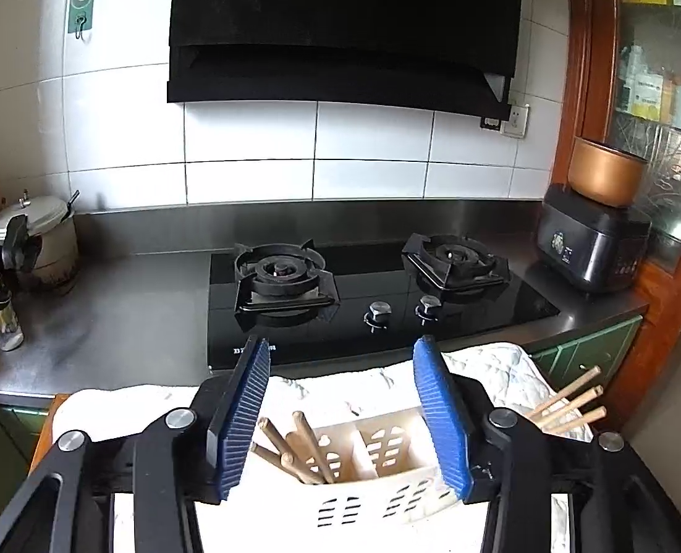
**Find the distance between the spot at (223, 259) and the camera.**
Approximately 88.9 centimeters.

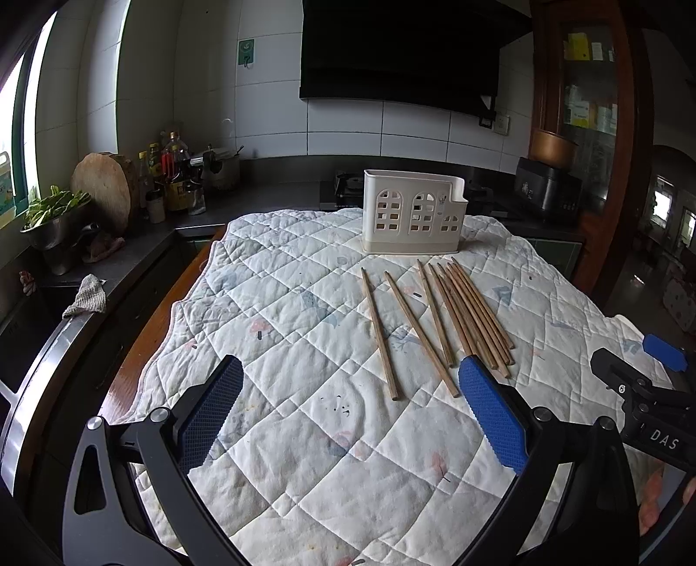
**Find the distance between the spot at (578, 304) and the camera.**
Approximately 35.6 centimeters.

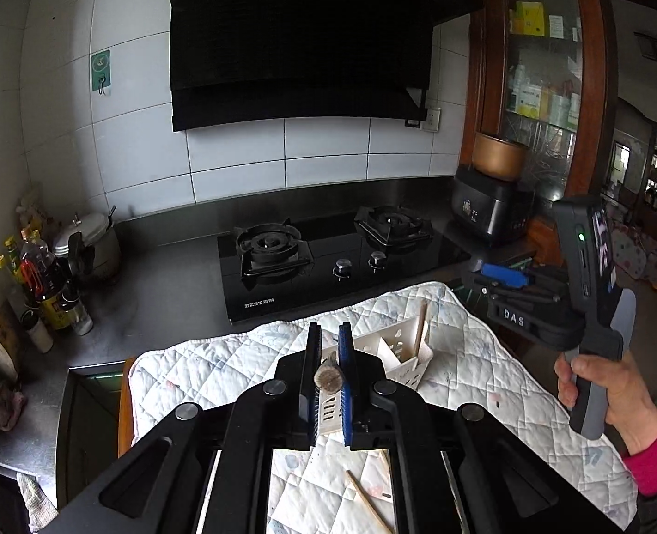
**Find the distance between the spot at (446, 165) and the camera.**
Approximately 119.8 centimeters.

